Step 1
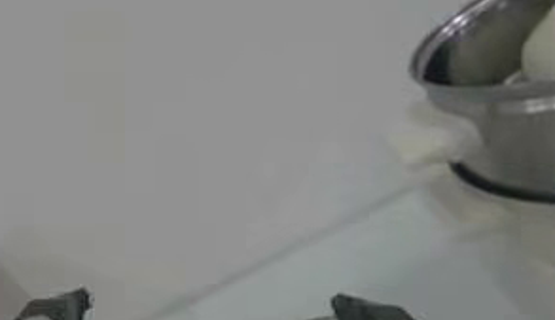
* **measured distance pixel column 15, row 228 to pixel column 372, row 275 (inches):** 17
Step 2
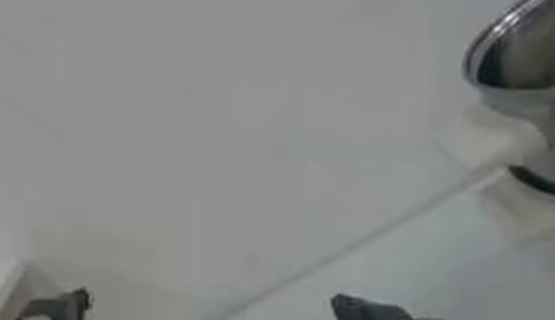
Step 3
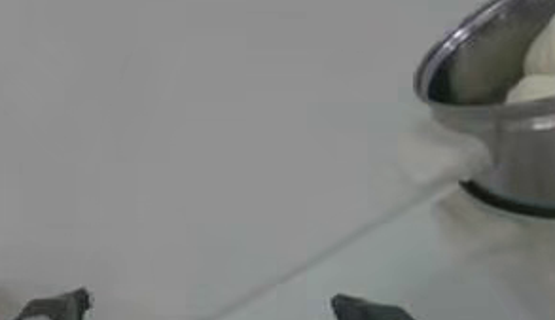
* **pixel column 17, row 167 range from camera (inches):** 28
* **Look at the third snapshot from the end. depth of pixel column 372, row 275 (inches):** 26
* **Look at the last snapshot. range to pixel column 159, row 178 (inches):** 29
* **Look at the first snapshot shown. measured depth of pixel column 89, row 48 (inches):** 27
